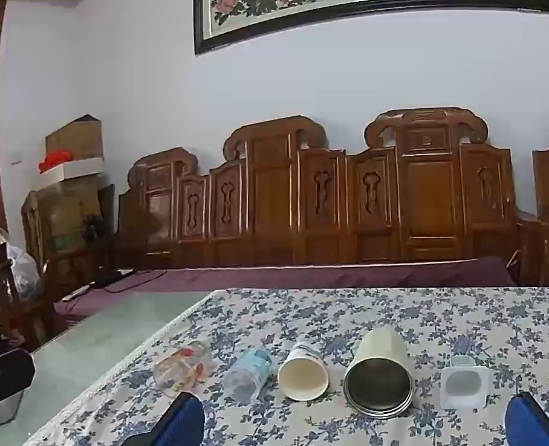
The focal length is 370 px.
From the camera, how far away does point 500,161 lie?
130.4cm

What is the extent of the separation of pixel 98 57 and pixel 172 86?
2.686ft

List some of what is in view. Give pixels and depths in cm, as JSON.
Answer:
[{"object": "cream metal tumbler", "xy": [379, 378], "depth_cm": 43.7}, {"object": "blue label", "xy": [247, 373], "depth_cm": 50.4}, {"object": "small square-mouthed cup", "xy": [462, 385], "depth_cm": 39.1}, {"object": "white paper cup", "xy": [302, 373], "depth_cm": 48.8}]

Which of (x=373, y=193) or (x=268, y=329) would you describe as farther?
(x=373, y=193)

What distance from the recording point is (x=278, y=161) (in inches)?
68.07

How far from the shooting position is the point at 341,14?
1.55 m

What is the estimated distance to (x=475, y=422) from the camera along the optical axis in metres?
0.36

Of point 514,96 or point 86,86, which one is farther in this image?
point 86,86

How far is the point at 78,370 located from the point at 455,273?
3.965 feet

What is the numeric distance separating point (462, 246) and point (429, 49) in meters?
0.88

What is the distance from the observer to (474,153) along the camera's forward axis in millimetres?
1354

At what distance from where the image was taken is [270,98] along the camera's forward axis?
1.76 meters

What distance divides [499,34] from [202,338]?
1631mm

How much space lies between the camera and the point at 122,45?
2.13 meters

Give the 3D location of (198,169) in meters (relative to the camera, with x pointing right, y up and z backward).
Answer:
(-0.413, 0.294, -1.978)

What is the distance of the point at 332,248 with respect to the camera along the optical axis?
157.9 centimetres

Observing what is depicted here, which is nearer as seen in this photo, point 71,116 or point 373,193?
point 373,193

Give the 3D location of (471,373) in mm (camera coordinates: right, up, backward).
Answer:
(242, -183, -388)
